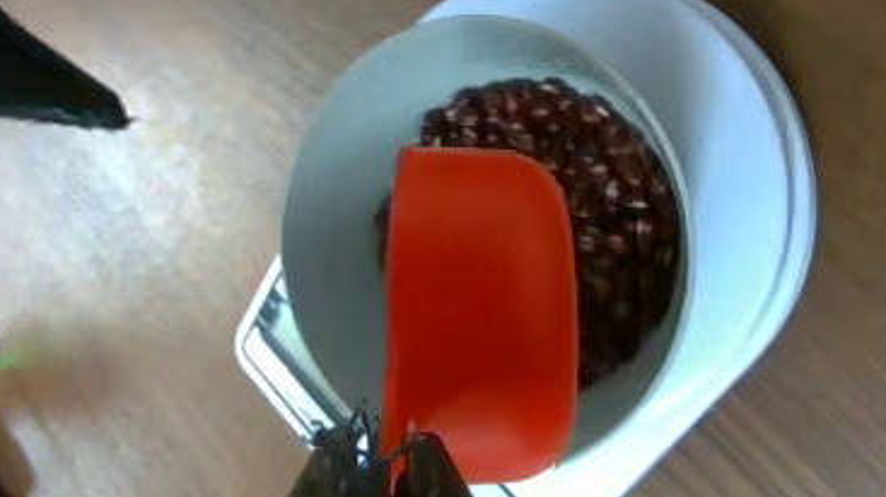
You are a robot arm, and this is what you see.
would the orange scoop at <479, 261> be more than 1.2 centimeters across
Yes
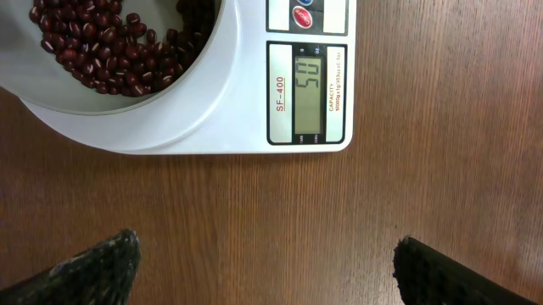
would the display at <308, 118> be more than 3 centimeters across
No
